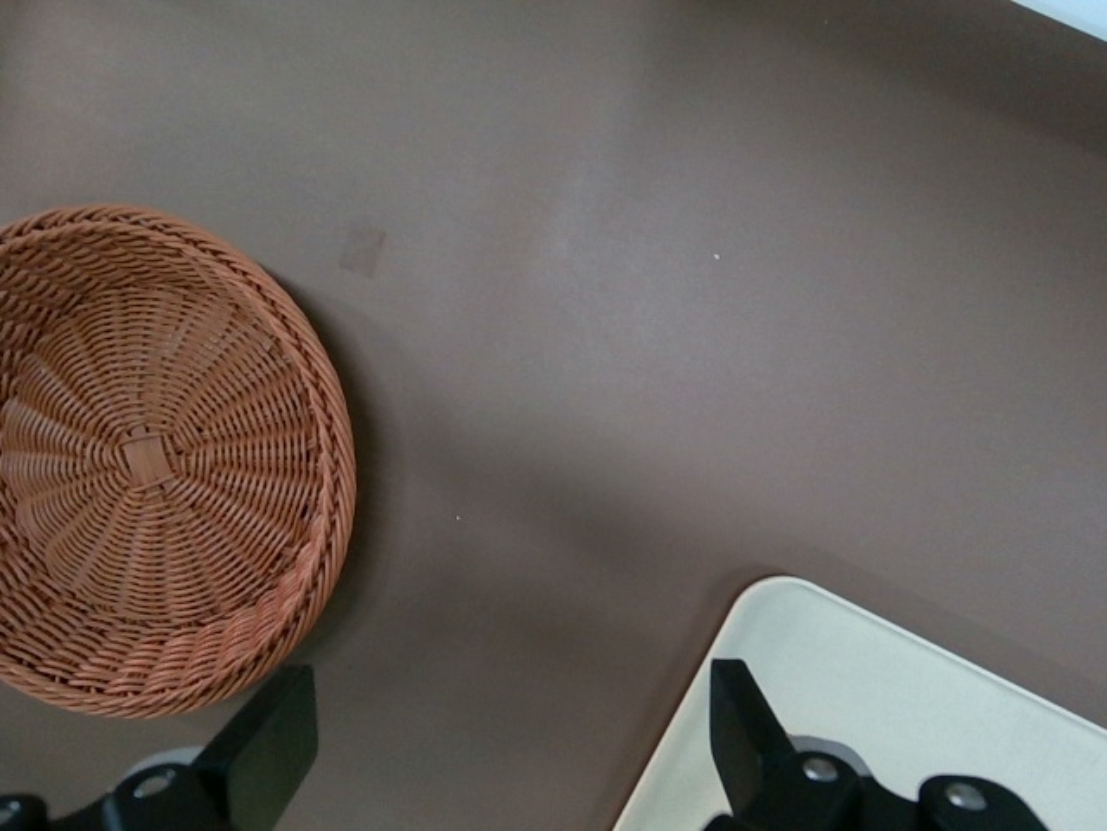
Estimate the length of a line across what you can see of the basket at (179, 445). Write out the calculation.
True size ≈ 27.7 cm
Opposite edges: (177, 220), (177, 710)
Size in pixels = 710 - 220 = 490 px
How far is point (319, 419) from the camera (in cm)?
36.5
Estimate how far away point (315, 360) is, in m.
0.362
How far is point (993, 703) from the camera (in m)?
0.396
